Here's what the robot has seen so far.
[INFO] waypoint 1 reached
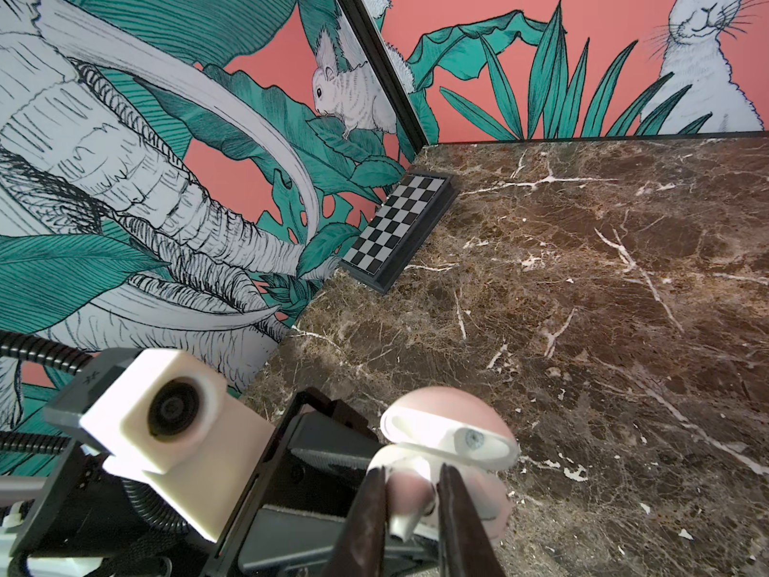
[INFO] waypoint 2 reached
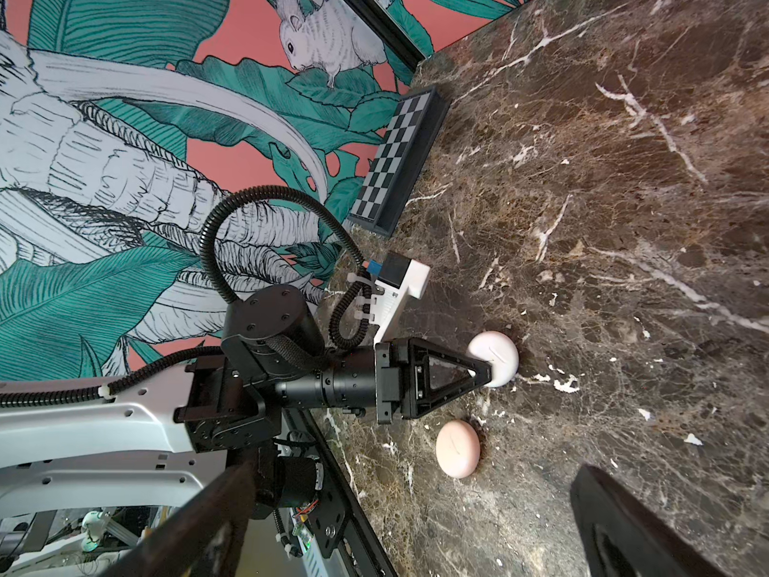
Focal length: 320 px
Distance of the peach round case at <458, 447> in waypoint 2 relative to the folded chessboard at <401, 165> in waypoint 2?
16.7 inches

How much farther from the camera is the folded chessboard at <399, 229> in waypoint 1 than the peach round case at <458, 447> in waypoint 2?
11.5 inches

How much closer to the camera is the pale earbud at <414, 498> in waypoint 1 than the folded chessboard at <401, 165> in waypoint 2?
17.8 inches

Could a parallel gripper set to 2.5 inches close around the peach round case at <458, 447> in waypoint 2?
yes

